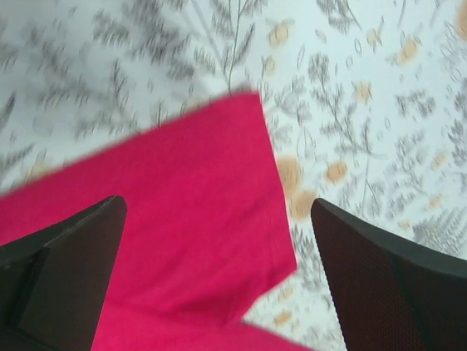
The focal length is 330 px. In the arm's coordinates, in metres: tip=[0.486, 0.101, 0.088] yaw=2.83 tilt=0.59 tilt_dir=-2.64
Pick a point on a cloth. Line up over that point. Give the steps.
Cloth: at (205, 246)
Going straight down, the gripper lands at: (172, 150)
Gap right in the picture ≈ 0.020 m
Gap up in the picture ≈ -0.085 m
Picture right, in the arm's axes = (cos(yaw), sin(yaw)) = (cos(2.83), sin(2.83)) = (-0.952, 0.307)
Picture up, in the arm's axes = (-sin(yaw), cos(yaw)) = (-0.307, -0.952)
Move = gap right × picture right + gap up × picture up = 0.020 × (-0.952, 0.307) + (-0.085) × (-0.307, -0.952) = (0.007, 0.087) m
Goal = tip + move = (0.486, 0.101) + (0.007, 0.087) = (0.493, 0.188) m
Length of the move = √(0.007² + 0.087²) = 0.087 m
Already lined up (within 0.02 m)? 0.087 ≥ 0.02, so no
